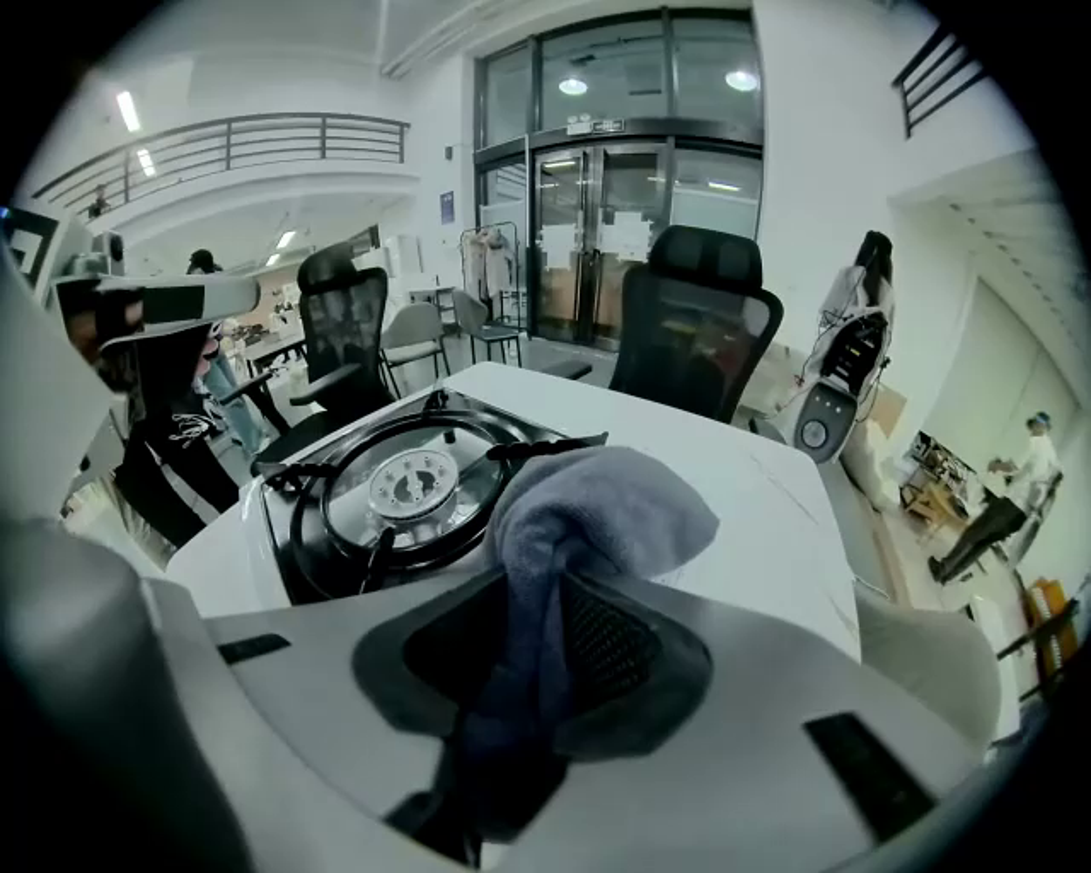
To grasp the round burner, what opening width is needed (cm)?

6.7 cm.

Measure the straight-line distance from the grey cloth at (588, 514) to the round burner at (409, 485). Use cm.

13.4 cm.

